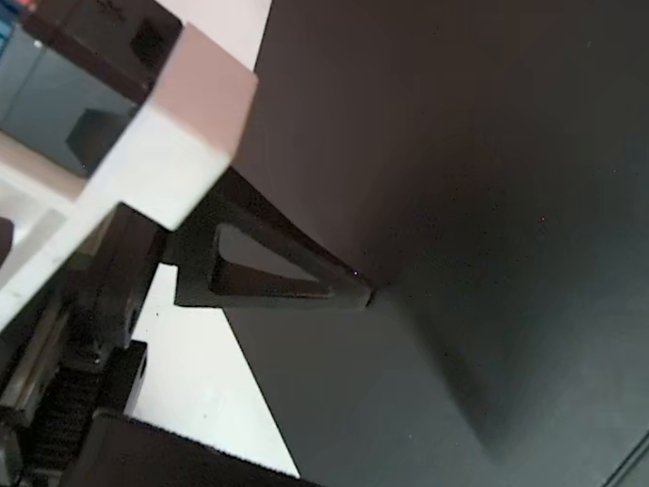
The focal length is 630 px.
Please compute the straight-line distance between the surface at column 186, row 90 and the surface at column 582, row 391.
about 124 millimeters
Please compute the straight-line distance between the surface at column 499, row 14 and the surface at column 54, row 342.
about 153 millimeters
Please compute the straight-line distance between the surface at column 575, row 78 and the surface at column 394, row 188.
about 84 millimeters
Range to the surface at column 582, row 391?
about 167 millimeters
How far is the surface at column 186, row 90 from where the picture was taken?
about 135 millimeters
